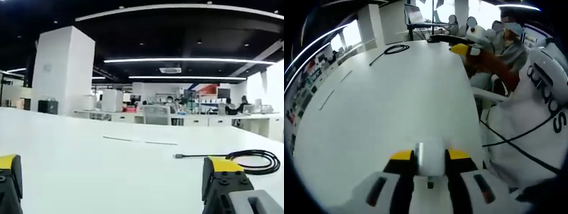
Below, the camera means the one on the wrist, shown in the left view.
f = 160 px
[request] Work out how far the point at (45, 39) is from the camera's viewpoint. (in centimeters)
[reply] 299.5 cm
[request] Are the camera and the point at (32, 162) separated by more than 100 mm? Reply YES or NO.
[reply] YES
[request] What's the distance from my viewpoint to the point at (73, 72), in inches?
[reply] 121.7 in
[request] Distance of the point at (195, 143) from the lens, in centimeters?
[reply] 59.1 cm
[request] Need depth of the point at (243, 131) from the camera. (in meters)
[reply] 0.803 m
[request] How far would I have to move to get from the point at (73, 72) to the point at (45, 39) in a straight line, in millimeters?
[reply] 1149 mm
